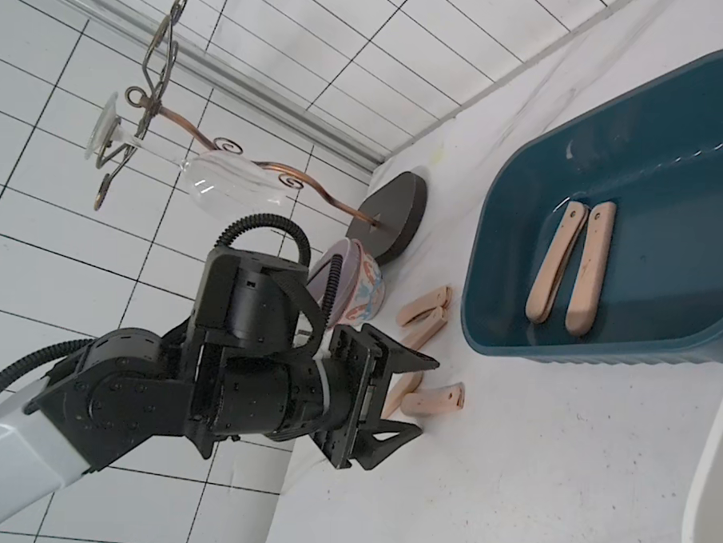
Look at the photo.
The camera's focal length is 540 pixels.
**Question:** If I'm looking through this camera, how far away is the point at [285, 154] (millimeters)? Roughly is fine. Reply in plain English.
**Answer:** The point at [285, 154] has a depth from the camera of 941mm.

**Question:** Find which of the point at [504, 97] and the point at [397, 246] lies farther from the camera. Reply in plain English.
**Answer:** Of the pair the point at [504, 97] and the point at [397, 246], the one farther out is the point at [397, 246].

**Question:** Assess if the point at [641, 461] is at a larger distance from the camera than the point at [345, 264]. Return a boolean.
**Answer:** False

**Question:** Camera distance of the point at [418, 501] (millimeters)? Roughly is fine. Reply in plain English.
**Answer:** Looking through the camera, the point at [418, 501] is about 495mm away.

**Question:** What's the distance to the point at [562, 277] from the camera position (millimeters)? Roughly is fine. Reply in plain English.
**Answer:** The camera is separated from the point at [562, 277] by 412mm.

